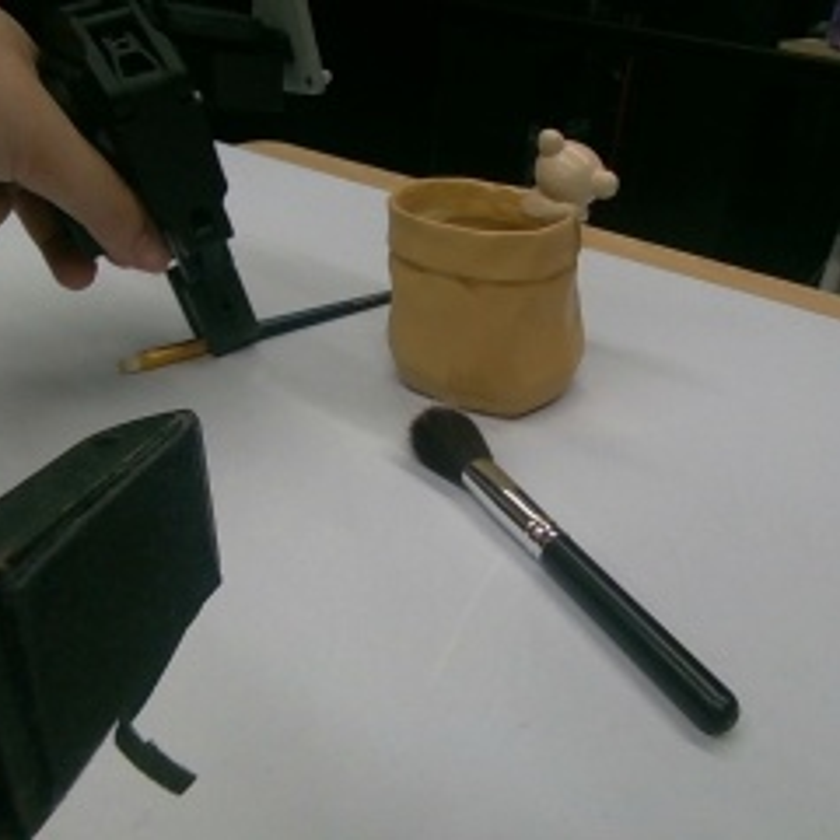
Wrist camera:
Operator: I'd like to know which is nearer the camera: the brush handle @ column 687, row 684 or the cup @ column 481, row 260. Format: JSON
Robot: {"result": "brush handle"}
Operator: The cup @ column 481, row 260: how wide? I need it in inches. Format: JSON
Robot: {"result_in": 2.9}
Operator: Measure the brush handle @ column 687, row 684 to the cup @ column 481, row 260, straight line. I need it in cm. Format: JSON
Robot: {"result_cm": 16.2}
